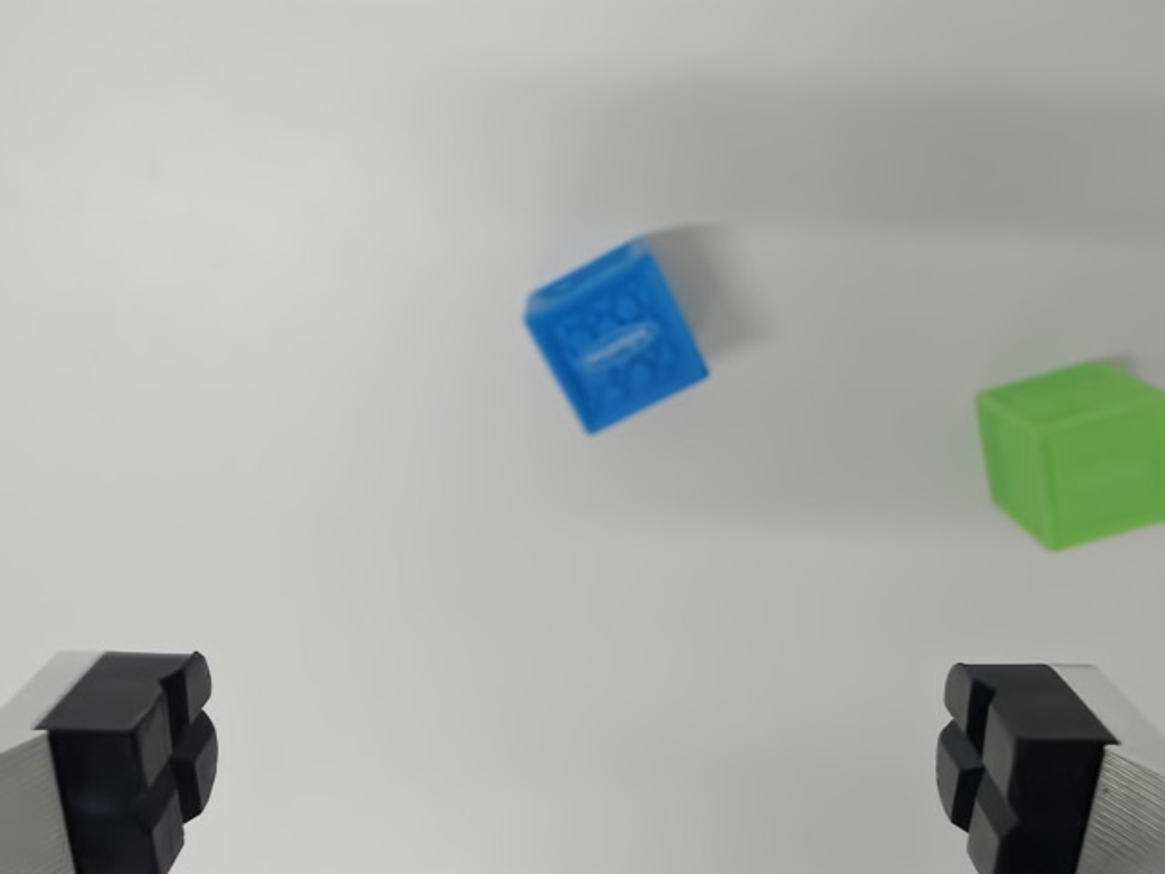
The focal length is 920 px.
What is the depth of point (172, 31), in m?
0.359
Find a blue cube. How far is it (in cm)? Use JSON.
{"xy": [617, 337], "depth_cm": 34.9}
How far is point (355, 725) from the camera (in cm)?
45.8
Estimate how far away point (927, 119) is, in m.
0.374
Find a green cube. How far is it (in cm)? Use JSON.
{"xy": [1074, 456], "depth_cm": 36.9}
